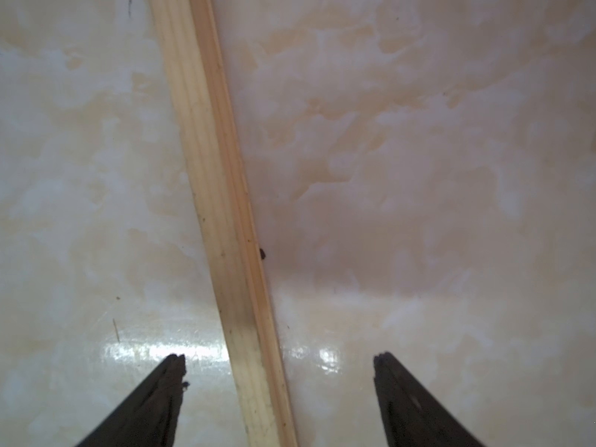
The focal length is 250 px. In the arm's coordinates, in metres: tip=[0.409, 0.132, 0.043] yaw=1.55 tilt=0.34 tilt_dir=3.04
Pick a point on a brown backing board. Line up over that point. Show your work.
Brown backing board: pixel (184, 17)
Going straight down, the gripper lands at: (273, 328)
Offset right in the image ≈ -0.029 m
Offset up in the image ≈ 0.116 m
Image right, in the arm's axes = (cos(yaw), sin(yaw)) = (cos(1.55), sin(1.55)) = (0.021, 1.000)
Image up, in the arm's axes = (-sin(yaw), cos(yaw)) = (-1.000, 0.021)
Move = offset right × image right + offset up × image up = -0.029 × (0.021, 1.000) + 0.116 × (-1.000, 0.021) = (-0.117, -0.027) m
Goal = tip + move = (0.409, 0.132) + (-0.117, -0.027) = (0.292, 0.105) m
Length of the move = √((-0.117)² + (-0.027)²) = 0.120 m
Lined up before the move (within 0.02 m)? 0.120 ≥ 0.02, so no
